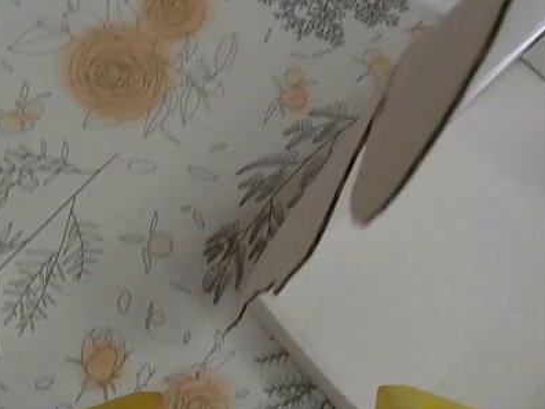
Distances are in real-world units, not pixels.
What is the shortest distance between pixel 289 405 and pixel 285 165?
99 mm

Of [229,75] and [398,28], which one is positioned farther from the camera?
[398,28]

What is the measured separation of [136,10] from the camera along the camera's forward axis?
240 millimetres

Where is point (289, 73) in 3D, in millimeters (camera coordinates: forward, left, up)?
(248, -8, 60)

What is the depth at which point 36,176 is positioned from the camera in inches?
8.24

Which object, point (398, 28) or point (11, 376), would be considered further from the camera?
point (398, 28)

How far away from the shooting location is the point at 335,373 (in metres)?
0.212

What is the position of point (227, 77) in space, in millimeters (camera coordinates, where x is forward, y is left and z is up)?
(240, 20, 56)

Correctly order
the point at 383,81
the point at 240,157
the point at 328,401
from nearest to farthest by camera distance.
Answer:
1. the point at 328,401
2. the point at 240,157
3. the point at 383,81

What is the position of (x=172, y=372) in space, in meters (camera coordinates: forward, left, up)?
(0.199, 0.038, -0.063)

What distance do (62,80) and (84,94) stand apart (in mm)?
11

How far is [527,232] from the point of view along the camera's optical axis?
0.823 ft

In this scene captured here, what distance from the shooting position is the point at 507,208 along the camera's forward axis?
0.252 metres

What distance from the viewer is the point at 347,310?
221mm

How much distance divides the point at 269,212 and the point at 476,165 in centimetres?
10.4

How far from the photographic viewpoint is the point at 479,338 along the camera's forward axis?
23.0 centimetres

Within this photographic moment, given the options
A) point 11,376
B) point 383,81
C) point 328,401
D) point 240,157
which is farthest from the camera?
point 383,81

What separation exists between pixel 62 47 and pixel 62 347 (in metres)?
0.125

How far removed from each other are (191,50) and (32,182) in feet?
0.294

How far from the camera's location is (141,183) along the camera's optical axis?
218 millimetres

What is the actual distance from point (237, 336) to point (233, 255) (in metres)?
0.032

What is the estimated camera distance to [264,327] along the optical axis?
0.694ft

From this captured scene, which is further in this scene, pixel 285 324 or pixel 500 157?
pixel 500 157
